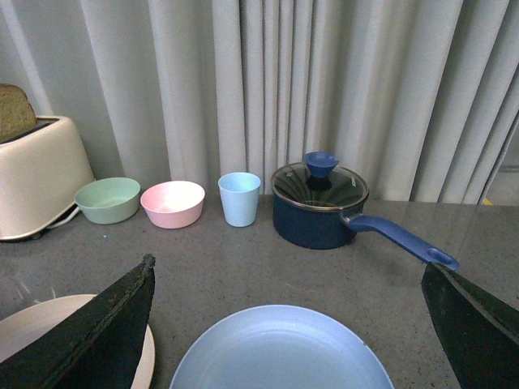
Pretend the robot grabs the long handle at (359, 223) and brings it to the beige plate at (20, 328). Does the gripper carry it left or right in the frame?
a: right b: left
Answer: b: left
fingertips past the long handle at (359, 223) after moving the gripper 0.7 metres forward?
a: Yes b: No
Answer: a: Yes
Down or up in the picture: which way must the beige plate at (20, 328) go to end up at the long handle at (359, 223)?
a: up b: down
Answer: a: up
